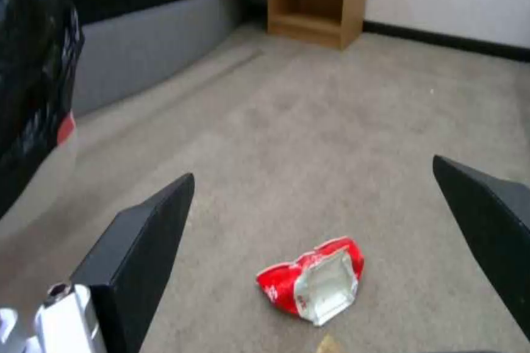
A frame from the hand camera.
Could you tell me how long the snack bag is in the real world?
It's 0.145 meters long.

